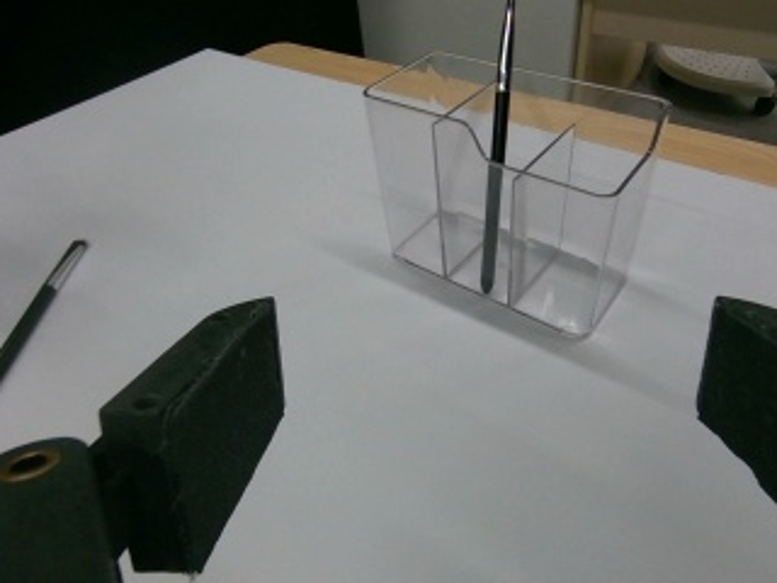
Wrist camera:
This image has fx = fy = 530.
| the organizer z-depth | 9.8 inches |
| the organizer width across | 5.1 inches |
